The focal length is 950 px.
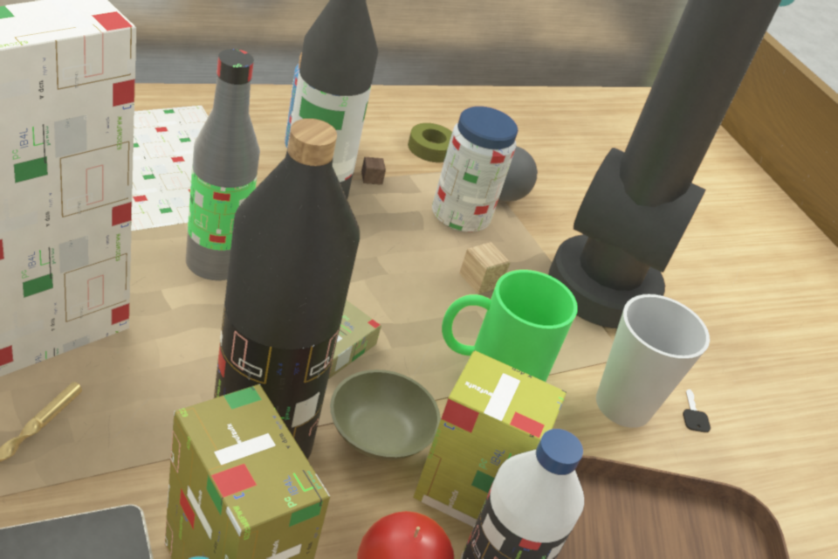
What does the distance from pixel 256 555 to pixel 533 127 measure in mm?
842

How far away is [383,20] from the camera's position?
1.300 meters

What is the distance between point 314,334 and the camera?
0.680m

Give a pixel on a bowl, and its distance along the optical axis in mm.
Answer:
(384,414), 854 mm

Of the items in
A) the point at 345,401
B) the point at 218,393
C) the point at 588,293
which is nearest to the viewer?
the point at 218,393

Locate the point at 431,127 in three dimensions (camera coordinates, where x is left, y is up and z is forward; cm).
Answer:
(-1.6, 19.2, 120.7)

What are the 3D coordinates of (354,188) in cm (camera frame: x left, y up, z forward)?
(7.4, 10.6, 110.6)

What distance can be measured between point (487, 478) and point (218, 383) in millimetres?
223

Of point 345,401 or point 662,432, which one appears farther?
point 662,432

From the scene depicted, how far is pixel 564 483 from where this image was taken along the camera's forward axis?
0.659m

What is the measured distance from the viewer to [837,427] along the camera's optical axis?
980mm

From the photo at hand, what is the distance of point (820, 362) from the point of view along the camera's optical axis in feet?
3.453

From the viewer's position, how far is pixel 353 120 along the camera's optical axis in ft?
3.250

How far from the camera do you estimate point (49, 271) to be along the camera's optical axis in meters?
0.762

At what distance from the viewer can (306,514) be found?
1.949 feet

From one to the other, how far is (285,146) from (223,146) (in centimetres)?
28.8

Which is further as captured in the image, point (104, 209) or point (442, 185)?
point (442, 185)

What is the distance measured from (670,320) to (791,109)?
54.5cm
